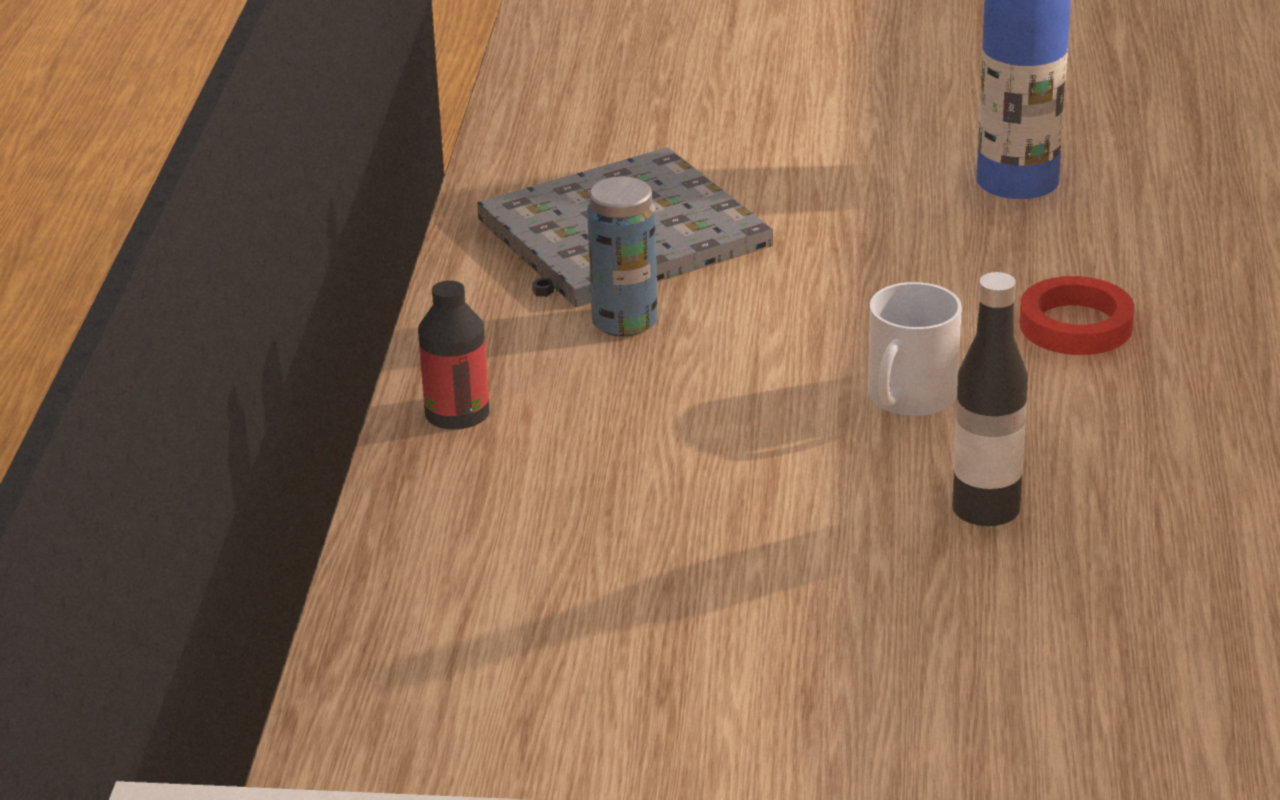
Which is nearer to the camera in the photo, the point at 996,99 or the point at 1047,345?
the point at 1047,345

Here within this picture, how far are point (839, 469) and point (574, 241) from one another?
0.463 m

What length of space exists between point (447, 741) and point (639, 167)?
3.057ft

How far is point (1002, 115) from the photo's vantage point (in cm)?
287.5

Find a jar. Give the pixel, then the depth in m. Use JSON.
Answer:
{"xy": [622, 256], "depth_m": 2.652}

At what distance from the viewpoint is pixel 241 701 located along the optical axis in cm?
260.8

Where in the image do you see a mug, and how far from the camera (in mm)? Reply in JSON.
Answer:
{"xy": [914, 348], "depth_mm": 2536}

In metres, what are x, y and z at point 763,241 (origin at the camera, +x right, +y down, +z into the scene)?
(0.127, -0.163, 2.840)

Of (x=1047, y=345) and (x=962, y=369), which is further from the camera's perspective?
(x=1047, y=345)

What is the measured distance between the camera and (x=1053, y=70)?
284.8 centimetres

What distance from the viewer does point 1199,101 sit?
3.100 metres

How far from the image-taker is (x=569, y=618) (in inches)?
91.66

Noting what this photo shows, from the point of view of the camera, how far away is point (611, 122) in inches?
121.81

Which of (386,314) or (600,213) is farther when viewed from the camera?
(386,314)

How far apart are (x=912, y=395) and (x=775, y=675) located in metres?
0.409

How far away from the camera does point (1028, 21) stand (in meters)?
2.809

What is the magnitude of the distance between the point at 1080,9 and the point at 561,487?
1151mm

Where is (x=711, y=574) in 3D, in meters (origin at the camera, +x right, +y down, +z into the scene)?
(0.061, 0.150, 2.375)

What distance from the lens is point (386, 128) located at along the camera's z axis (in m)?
3.242
